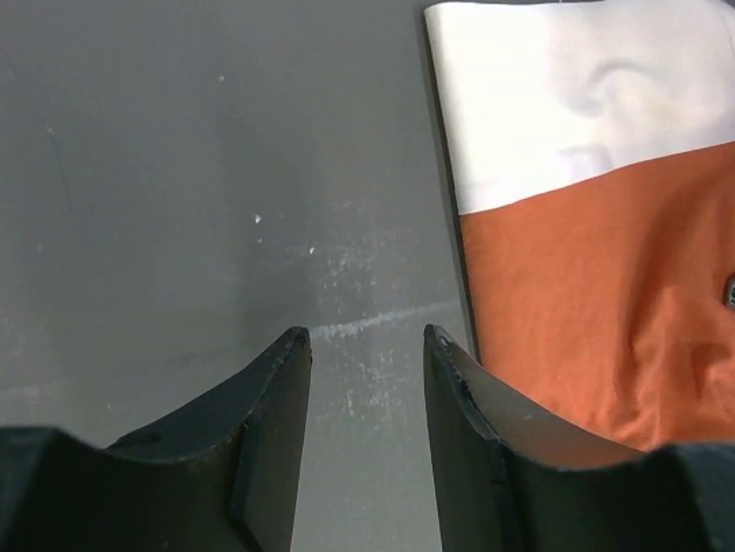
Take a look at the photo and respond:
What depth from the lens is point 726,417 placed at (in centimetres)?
23.2

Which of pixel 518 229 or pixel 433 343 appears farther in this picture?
pixel 518 229

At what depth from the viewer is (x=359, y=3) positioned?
182 mm

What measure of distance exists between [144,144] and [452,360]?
0.368ft

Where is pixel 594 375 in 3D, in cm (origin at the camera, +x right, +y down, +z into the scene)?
(9.7, 4.2, 22.8)

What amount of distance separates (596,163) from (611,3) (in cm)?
7.3

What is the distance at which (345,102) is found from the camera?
7.22 inches

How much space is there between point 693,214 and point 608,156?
46mm

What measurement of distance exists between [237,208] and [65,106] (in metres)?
0.056

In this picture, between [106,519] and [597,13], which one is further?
[597,13]

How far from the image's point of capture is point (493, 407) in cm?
8.9

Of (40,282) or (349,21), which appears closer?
(40,282)

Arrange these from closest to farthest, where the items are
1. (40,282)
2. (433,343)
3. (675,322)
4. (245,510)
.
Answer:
(245,510) < (433,343) < (40,282) < (675,322)

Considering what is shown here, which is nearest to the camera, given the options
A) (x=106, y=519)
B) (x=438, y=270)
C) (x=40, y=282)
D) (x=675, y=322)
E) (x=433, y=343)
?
(x=106, y=519)

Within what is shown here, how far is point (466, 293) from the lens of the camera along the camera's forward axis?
211 mm

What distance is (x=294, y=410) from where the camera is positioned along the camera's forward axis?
11.8 cm

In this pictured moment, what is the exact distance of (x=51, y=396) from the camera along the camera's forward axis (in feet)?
0.508

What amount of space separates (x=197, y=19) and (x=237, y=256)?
0.074 m

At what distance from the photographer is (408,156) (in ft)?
0.641

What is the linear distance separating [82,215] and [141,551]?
0.129m

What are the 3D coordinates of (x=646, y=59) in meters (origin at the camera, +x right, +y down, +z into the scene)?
(0.118, -0.091, 0.224)

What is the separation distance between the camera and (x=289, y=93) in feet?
0.575

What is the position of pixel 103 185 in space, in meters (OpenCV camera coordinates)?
(-0.078, -0.027, 0.155)
